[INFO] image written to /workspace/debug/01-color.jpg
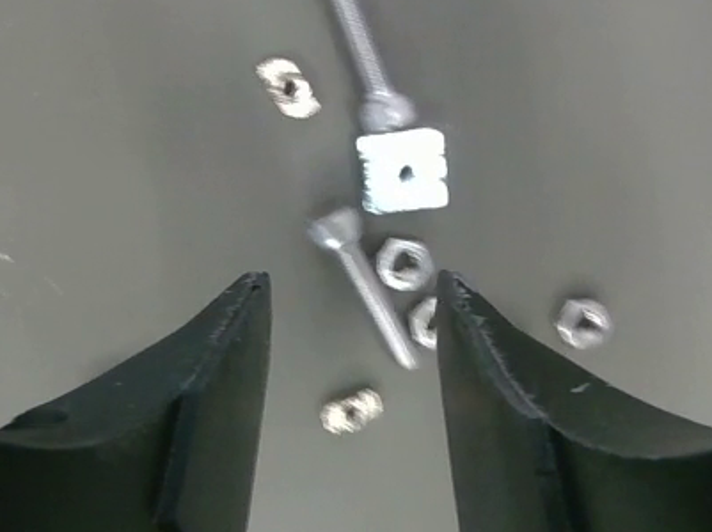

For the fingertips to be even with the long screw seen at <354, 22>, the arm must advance 60 mm.
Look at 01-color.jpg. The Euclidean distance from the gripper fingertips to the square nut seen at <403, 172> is 41 mm.
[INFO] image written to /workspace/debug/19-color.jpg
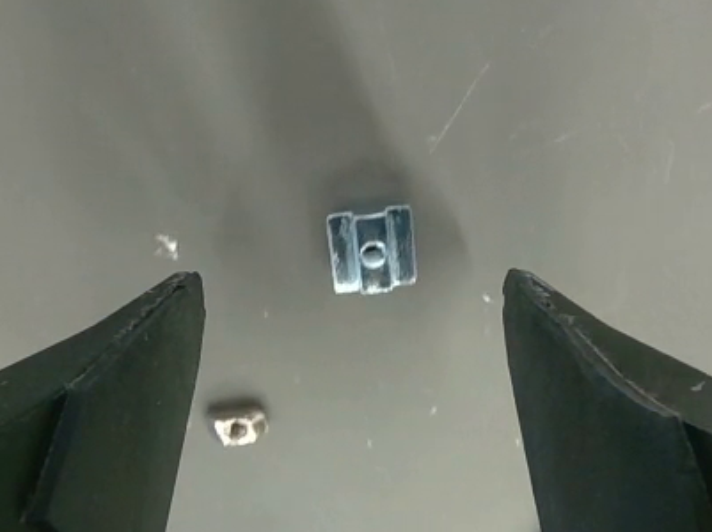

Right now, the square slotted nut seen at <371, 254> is 16 mm from the gripper tips.
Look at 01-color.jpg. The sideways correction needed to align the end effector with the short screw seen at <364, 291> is 4 mm to the right.
